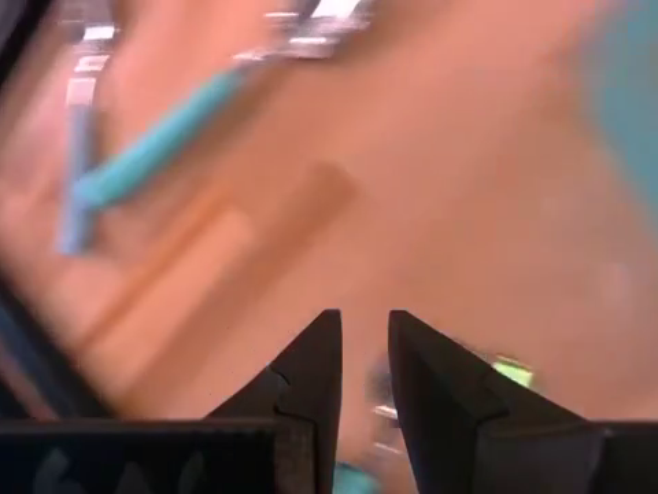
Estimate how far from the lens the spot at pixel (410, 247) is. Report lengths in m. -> Approximately 0.211 metres.
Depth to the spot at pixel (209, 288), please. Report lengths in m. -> Approximately 0.247 metres.
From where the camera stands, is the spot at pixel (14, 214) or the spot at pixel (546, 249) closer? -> The spot at pixel (546, 249).
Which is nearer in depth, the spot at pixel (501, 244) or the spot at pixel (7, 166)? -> The spot at pixel (501, 244).
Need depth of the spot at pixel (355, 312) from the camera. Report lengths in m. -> Approximately 0.222 metres.
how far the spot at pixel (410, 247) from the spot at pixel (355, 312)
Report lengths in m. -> Approximately 0.042 metres.
